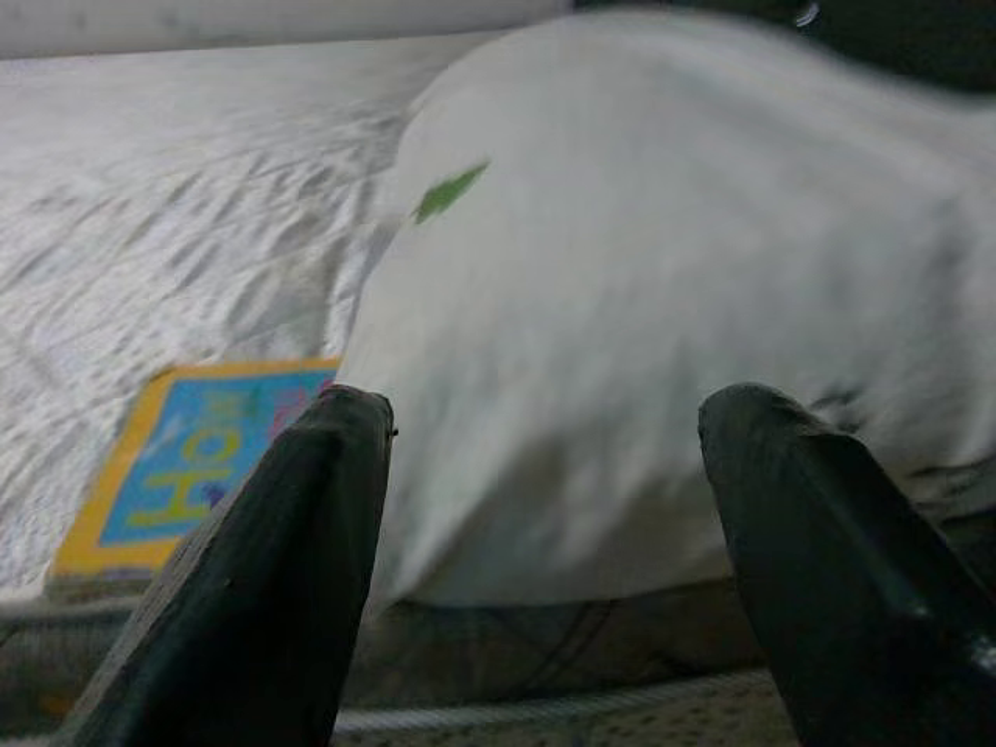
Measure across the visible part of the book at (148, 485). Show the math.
True size ≈ 17.5 cm
Edge pixels: (63, 584), (255, 363)
Size in the image = √((255 − 63)² + (584 − 363)²) = 293 px
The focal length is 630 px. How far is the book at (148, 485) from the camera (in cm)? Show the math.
Distance from the camera = focal length × true size / size in the image = 630 × 17.5 / 293 = 37.6 cm
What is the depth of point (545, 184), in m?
0.279
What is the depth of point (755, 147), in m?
0.260
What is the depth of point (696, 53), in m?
0.339
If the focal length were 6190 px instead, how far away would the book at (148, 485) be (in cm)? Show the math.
Distance from the camera = focal length × true size / size in the image = 6190 × 17.5 / 293 = 369.7 cm
